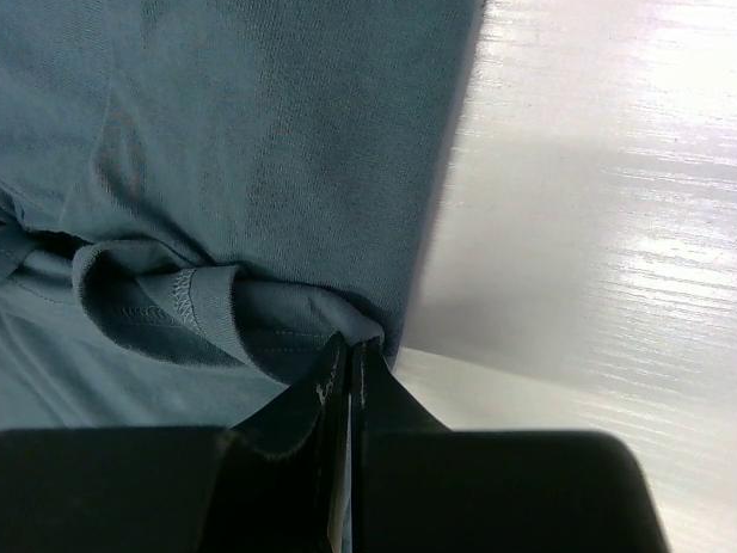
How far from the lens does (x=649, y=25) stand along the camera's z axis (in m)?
0.088

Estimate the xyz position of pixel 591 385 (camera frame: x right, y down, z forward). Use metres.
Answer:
(0.061, 0.030, 0.128)

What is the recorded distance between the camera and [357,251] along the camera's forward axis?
139 mm

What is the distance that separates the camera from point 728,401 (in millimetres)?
117

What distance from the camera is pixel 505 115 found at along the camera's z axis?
0.104 meters

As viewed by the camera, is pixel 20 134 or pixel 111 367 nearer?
pixel 20 134

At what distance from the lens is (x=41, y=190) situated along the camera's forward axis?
0.599ft

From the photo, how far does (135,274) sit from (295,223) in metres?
0.076

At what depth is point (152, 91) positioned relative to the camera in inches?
5.75

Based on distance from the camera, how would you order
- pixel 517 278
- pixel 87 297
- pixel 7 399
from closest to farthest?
pixel 517 278
pixel 87 297
pixel 7 399

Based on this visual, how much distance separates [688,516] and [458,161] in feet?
0.414

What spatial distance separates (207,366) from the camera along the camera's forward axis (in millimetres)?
169

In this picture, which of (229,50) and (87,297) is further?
(87,297)

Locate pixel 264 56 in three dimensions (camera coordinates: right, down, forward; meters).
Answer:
(-0.027, -0.058, 0.124)

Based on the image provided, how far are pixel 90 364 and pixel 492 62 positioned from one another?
0.207 metres

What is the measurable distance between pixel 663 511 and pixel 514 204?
10.9cm

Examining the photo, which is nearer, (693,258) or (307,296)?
(693,258)

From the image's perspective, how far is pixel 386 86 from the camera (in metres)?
0.118

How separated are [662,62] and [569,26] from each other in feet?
0.062

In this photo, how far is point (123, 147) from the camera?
0.518ft

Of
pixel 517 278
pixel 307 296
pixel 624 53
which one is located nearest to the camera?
pixel 624 53

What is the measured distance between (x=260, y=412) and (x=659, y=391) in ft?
0.338

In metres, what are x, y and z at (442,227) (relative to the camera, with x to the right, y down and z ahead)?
(0.019, -0.013, 0.124)
